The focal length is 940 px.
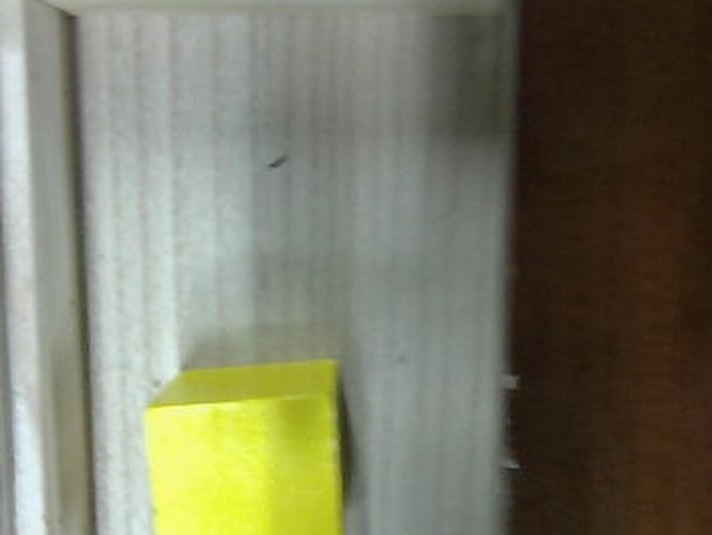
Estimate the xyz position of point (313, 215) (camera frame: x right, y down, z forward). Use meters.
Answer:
(-0.013, -0.016, 0.293)

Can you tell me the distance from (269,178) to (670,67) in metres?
0.13

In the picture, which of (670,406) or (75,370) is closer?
(670,406)

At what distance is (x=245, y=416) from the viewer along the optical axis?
0.855 feet

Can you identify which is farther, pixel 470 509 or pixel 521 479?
pixel 470 509

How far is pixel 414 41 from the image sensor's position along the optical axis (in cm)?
28.9

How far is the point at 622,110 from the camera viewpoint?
21.1cm

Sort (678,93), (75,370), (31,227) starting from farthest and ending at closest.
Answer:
(75,370) → (31,227) → (678,93)

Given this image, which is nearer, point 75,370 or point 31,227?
point 31,227

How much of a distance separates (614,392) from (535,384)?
0.02 metres

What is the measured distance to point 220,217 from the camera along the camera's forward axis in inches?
11.54

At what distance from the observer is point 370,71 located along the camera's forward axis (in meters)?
0.29

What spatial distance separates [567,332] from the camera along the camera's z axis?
0.21 meters

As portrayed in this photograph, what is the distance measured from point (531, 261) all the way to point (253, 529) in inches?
4.46

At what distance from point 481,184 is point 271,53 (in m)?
0.07

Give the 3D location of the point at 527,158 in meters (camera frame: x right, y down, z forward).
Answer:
(0.039, -0.025, 0.214)

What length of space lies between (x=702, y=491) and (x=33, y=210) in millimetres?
189

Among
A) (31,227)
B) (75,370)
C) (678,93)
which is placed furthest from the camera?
(75,370)

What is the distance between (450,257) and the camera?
295 mm

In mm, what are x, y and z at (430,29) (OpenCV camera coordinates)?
(23, -72, 288)

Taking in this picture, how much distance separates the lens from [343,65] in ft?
0.95

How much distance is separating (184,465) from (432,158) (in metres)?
0.12

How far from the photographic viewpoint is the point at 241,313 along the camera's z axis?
0.30m
